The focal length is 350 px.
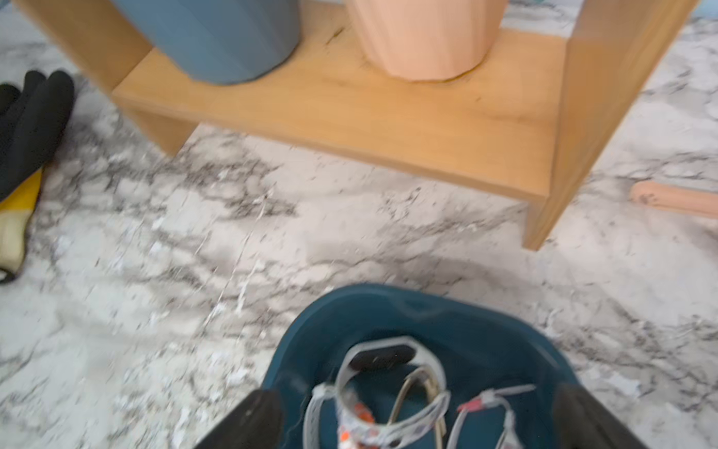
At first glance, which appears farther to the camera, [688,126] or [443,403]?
[688,126]

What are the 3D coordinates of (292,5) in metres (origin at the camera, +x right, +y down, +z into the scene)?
(-0.049, -0.154, 0.266)

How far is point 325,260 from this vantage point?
29.0cm

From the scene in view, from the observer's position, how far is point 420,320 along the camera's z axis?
214mm

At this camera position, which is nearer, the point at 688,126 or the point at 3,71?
the point at 688,126

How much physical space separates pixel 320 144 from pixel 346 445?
0.569 ft

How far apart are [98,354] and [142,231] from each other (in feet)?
0.31

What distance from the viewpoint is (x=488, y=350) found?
0.21 m

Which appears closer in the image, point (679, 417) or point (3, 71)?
point (679, 417)

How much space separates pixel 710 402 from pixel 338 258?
0.27 m

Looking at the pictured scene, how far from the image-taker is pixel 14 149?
356 mm

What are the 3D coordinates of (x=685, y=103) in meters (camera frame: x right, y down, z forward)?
(0.320, -0.110, 0.296)

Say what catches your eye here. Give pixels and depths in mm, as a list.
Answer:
- storage box (422, 311): 203 mm
- watch (380, 358): 224 mm

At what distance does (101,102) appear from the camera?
42.2 centimetres

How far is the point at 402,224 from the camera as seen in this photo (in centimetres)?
29.1

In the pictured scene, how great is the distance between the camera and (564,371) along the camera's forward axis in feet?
0.54

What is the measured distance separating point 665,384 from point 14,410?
44.4cm

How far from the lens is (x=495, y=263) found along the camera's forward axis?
262mm
